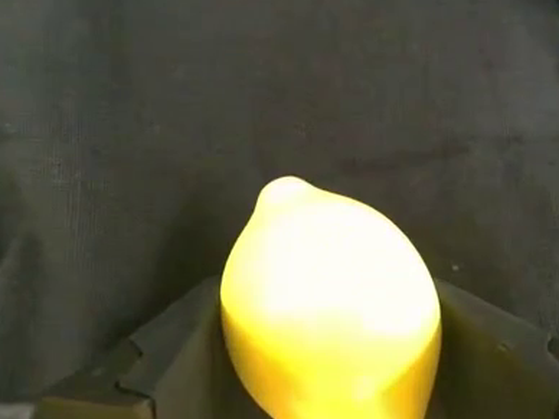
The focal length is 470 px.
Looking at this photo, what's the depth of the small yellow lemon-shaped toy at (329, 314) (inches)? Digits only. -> 3.2
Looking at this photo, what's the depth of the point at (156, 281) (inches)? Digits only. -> 4.0
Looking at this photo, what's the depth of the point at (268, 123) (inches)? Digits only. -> 4.3
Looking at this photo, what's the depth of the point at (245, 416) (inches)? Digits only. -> 3.8
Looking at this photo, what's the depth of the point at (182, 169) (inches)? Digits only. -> 4.2
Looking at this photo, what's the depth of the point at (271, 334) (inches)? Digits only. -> 3.3
